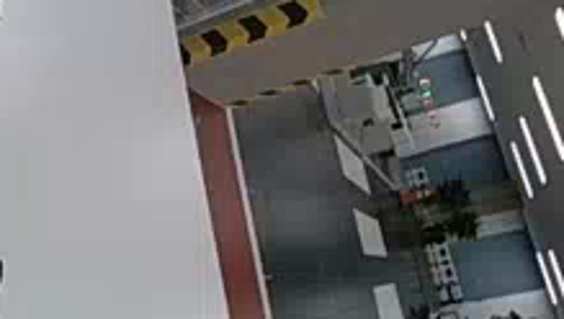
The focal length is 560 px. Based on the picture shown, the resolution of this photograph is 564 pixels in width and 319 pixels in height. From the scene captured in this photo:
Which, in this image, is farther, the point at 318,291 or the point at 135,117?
the point at 318,291

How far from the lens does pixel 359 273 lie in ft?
20.38

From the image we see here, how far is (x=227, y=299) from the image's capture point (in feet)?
9.25

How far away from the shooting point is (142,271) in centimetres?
51.1

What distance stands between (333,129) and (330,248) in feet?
8.05

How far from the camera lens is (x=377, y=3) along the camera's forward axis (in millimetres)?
2458

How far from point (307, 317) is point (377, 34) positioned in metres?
2.12

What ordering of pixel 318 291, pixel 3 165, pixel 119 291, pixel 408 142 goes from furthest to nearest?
pixel 408 142
pixel 318 291
pixel 119 291
pixel 3 165

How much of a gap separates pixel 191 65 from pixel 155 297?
224.4 centimetres

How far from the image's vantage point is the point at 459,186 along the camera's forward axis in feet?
40.98

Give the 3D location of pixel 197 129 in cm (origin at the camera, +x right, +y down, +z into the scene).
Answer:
(-47.0, -16.2, 301.4)

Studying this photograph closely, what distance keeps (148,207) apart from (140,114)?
105 millimetres

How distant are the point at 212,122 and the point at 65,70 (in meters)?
2.79

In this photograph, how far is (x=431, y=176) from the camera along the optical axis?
12.56 meters

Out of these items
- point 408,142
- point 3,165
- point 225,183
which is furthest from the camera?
point 408,142

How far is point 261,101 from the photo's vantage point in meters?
4.43

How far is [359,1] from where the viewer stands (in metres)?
2.41

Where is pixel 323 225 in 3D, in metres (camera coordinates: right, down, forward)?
(0.352, 0.592, 5.198)

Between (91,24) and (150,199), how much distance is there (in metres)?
0.19

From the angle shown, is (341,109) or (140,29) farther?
(341,109)

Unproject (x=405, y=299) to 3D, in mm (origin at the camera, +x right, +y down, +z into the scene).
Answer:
(1864, 2161, 9026)

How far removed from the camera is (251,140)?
3.89 metres

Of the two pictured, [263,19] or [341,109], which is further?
[341,109]
